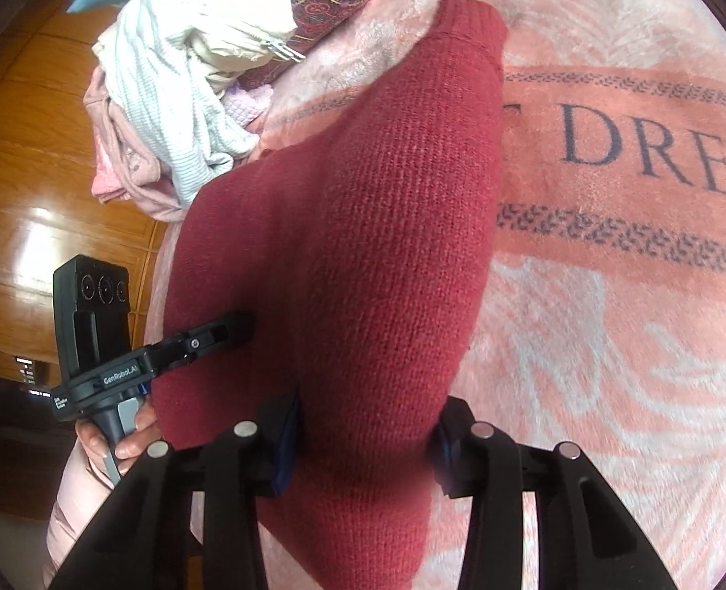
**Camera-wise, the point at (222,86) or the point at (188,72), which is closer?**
The point at (188,72), I think.

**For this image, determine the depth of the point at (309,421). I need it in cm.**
It's roughly 9.5 centimetres from the lens.

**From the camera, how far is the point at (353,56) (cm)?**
25.5 centimetres or so.

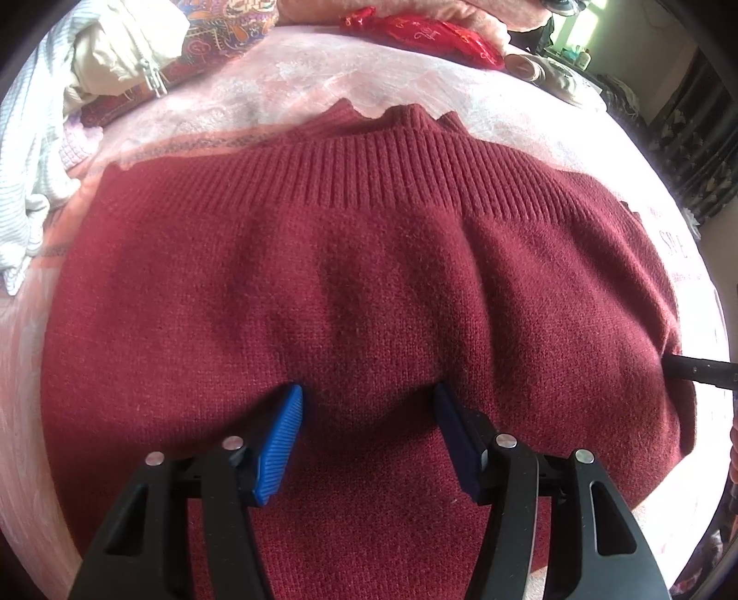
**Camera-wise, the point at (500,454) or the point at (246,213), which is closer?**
The point at (500,454), I think.

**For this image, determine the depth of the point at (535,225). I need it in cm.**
It's roughly 14.0 centimetres from the lens.

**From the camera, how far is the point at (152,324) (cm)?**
10.0 centimetres or so.

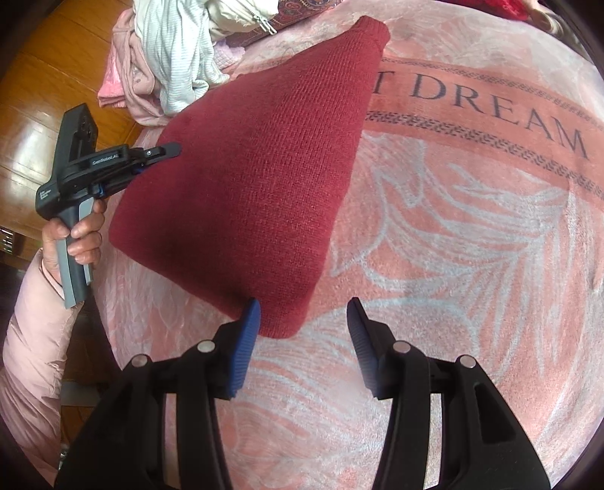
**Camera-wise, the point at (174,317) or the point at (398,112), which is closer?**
The point at (398,112), I think.

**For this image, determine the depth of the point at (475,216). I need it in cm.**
It's roughly 14.3 centimetres from the lens.

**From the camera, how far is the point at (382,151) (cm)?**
19.3 centimetres or so.

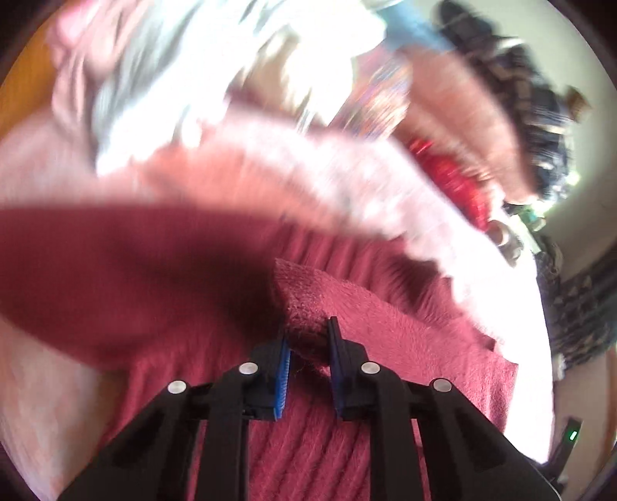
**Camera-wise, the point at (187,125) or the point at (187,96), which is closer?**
The point at (187,96), I think.

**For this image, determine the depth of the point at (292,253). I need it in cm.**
It's roughly 21.2 centimetres from the lens.

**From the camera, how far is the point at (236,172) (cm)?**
25.7 centimetres or so.

